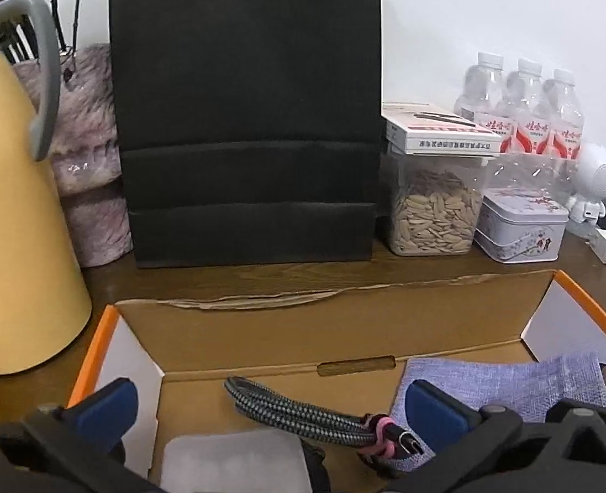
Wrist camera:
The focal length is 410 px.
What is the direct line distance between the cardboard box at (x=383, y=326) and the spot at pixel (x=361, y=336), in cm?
Approximately 1.7 centimeters

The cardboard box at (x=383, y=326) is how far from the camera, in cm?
Approximately 27.9 centimeters

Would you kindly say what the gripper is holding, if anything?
The gripper doesn't appear to be holding anything, as its jaws are open and apart.

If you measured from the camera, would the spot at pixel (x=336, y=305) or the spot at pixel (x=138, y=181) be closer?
The spot at pixel (x=336, y=305)

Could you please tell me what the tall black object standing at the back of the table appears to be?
It appears to be a black paper bag.

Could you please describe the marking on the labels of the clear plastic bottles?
The labels have red and white markings with lettering on them.

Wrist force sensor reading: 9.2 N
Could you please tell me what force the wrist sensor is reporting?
The wrist force sensor is reporting 9.2 N.

